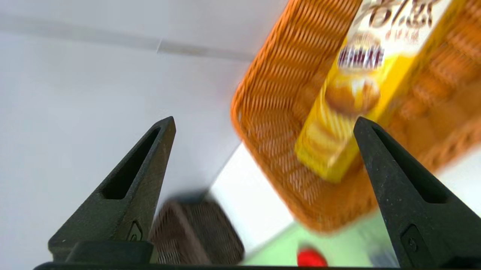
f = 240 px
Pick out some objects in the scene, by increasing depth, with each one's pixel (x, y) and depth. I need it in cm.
1. yellow snack box: [387, 43], 20.0 cm
2. orange wicker basket: [439, 119], 21.0 cm
3. green mat: [353, 246], 31.1 cm
4. dark brown wicker basket: [200, 233], 43.1 cm

